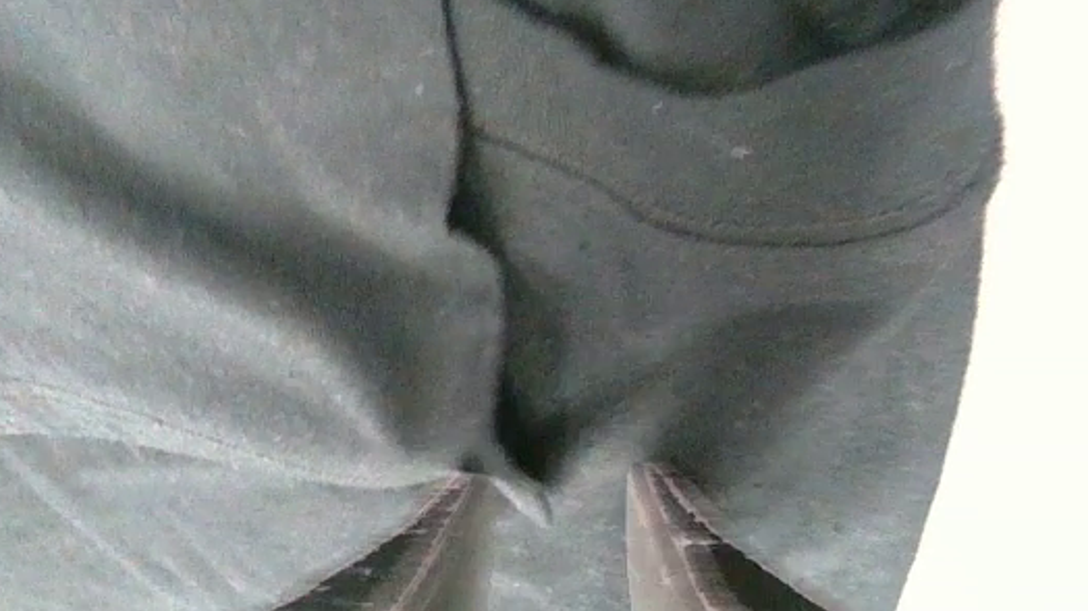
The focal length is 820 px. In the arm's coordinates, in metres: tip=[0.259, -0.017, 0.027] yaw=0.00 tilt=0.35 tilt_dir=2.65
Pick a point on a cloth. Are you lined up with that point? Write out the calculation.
Cloth: pixel (187, 175)
Going straight down, the gripper lands at: (577, 443)
Error right in the image ≈ -0.074 m
Error up in the image ≈ 0.044 m
Image right, in the arm's axes = (cos(yaw), sin(yaw)) = (cos(0.00), sin(0.00)) = (1.000, 0.000)
Image up, in the arm's axes = (-sin(yaw), cos(yaw)) = (0.000, 1.000)
Move = error right × image right + error up × image up = -0.074 × (1.000, 0.000) + 0.044 × (0.000, 1.000) = (-0.074, 0.044) m
New position = tip + move = (0.259, -0.017) + (-0.074, 0.044) = (0.185, 0.027) m
Length of the move = √((-0.074)² + 0.044²) = 0.086 m
Lined up (within 0.02 m)? 0.086 ≥ 0.02, so no
